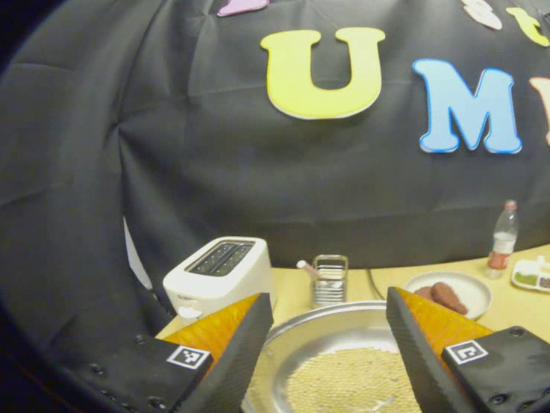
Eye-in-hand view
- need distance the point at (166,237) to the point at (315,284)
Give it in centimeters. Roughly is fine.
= 53
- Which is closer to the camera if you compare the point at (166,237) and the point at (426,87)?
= point at (426,87)
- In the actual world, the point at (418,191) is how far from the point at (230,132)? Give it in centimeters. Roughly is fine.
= 55
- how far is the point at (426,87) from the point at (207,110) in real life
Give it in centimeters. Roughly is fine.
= 63
